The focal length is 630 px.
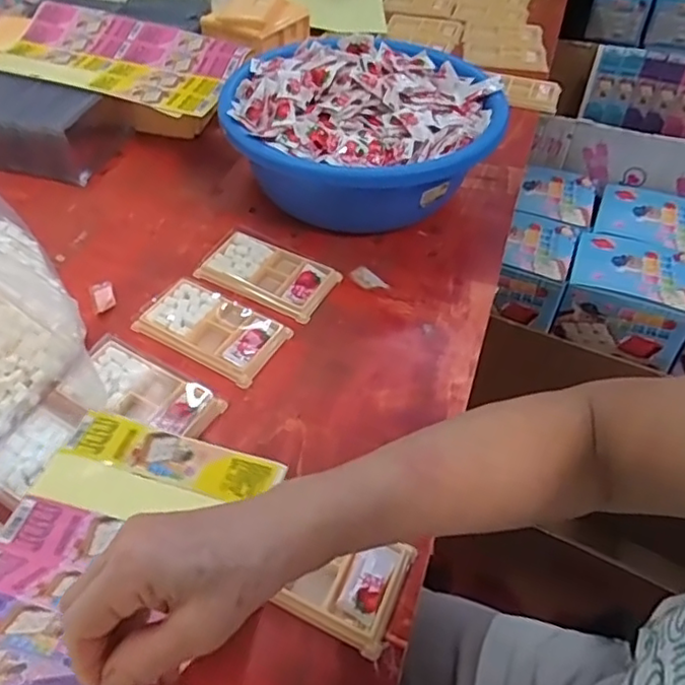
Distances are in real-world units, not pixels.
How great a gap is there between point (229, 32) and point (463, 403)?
2.254 ft

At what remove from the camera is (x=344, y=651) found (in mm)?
438

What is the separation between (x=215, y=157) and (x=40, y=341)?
1.219 feet

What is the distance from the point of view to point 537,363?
3.200 ft

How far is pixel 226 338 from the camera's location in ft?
1.963

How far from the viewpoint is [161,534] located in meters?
0.299

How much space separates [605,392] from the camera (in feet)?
1.280

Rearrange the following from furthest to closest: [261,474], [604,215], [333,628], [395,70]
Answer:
[604,215] > [395,70] > [261,474] > [333,628]

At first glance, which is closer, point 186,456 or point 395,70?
point 186,456

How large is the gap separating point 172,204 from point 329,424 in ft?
1.186

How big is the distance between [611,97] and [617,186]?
0.343 m

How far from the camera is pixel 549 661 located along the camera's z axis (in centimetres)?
55.1

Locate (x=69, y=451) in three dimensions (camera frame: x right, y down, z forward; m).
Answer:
(-0.216, 0.085, 0.494)

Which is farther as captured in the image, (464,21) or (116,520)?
(464,21)

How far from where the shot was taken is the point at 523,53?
1.047 m

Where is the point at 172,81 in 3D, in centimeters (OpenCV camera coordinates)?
(-22.4, -34.2, 78.5)

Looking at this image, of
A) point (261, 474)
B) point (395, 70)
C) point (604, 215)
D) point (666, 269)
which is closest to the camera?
point (261, 474)

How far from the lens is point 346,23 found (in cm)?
121.7

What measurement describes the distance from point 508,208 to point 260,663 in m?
0.576

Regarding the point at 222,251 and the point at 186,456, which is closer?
the point at 186,456

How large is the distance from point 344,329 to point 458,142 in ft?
0.791

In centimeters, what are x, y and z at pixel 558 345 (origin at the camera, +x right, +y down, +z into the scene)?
(31.9, 0.2, 96.8)

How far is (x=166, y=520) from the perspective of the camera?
311 mm
